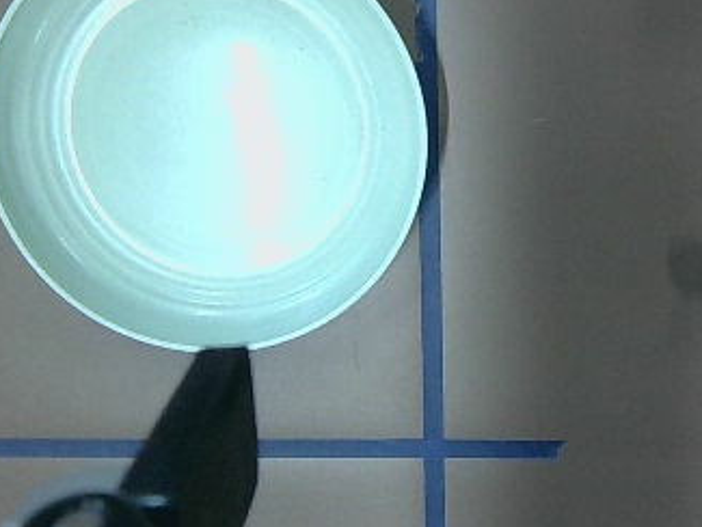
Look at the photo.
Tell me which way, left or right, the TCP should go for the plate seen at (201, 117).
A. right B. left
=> B
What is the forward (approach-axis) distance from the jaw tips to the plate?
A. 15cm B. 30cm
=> B
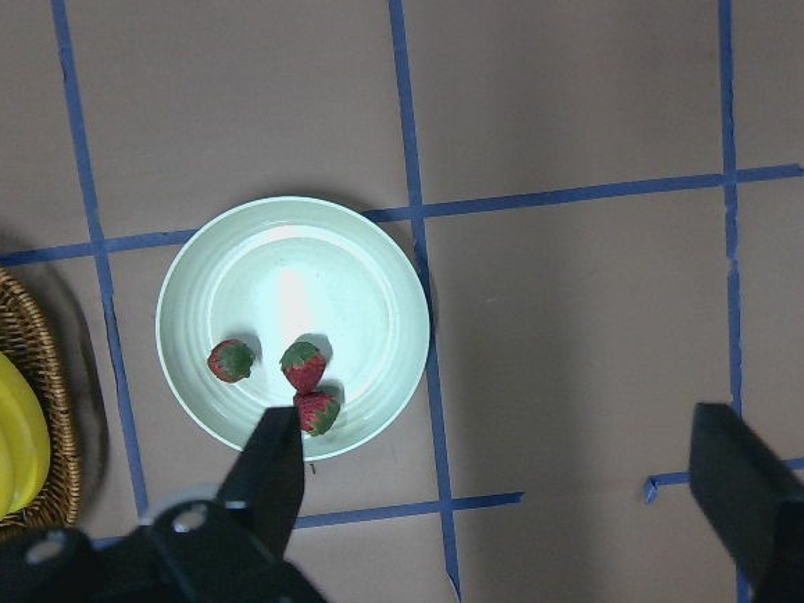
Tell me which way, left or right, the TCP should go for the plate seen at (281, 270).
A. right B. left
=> B
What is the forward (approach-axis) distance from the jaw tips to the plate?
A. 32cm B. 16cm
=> A
